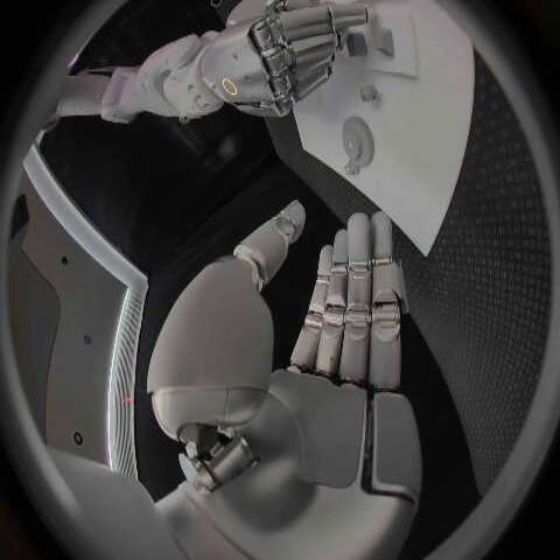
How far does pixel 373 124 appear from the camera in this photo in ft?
0.481

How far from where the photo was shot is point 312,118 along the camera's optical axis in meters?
0.281

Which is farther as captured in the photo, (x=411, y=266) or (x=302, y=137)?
(x=302, y=137)

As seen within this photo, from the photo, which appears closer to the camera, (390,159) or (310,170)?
(390,159)

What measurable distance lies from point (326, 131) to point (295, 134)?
0.204 metres

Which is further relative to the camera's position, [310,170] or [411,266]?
[310,170]

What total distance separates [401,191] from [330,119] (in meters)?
0.169

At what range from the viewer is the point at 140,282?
148.1cm

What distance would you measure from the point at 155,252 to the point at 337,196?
194.1 centimetres

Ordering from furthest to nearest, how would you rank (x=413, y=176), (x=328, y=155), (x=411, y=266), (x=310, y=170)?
(x=310, y=170), (x=328, y=155), (x=411, y=266), (x=413, y=176)

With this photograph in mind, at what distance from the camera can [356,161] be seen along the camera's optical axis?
0.208 metres

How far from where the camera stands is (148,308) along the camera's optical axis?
1.404 m

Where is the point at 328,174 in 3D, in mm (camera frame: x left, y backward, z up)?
(-119, -372, 219)

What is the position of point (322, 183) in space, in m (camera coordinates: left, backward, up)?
(-0.121, -0.447, 0.234)

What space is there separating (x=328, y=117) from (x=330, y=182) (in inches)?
6.56

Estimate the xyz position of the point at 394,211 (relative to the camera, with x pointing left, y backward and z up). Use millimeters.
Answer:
(-168, -196, 81)

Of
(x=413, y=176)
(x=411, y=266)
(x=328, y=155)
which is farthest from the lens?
(x=328, y=155)

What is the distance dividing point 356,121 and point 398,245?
0.170m

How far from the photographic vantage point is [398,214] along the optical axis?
0.626 ft

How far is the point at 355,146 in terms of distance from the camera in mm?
187

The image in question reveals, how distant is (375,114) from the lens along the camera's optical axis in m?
0.136

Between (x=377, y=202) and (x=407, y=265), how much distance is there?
0.100 m

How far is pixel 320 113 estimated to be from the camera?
0.243 metres
